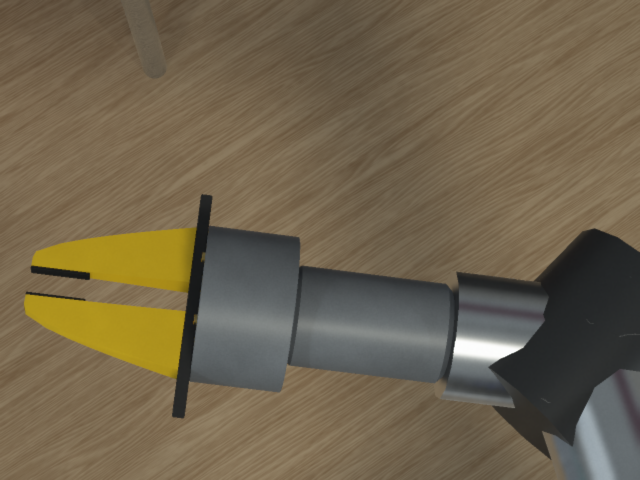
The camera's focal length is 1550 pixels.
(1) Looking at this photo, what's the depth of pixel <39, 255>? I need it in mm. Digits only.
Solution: 757
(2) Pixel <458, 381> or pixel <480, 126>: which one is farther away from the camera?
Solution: pixel <480, 126>
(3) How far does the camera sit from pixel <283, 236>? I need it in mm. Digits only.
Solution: 754
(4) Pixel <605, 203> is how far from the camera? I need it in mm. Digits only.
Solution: 1761
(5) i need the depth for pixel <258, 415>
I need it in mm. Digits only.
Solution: 1703
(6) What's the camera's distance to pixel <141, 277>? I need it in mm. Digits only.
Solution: 757
